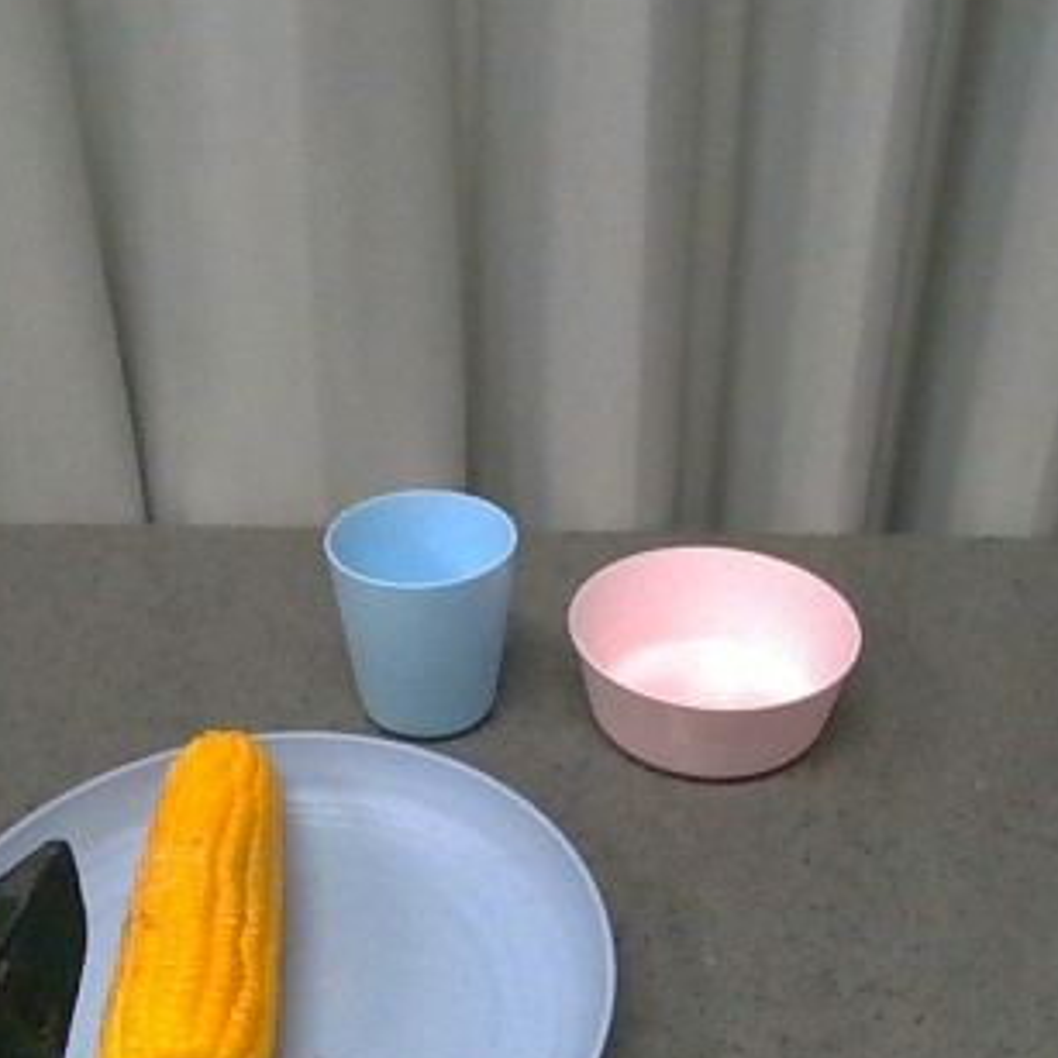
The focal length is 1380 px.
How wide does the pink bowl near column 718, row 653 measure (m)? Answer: 0.113 metres
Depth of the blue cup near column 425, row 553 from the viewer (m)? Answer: 0.589 metres
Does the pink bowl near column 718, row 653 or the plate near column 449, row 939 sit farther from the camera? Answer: the pink bowl
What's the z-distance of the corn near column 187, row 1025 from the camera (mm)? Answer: 380 millimetres
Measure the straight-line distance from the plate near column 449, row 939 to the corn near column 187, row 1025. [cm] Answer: 11.0 centimetres
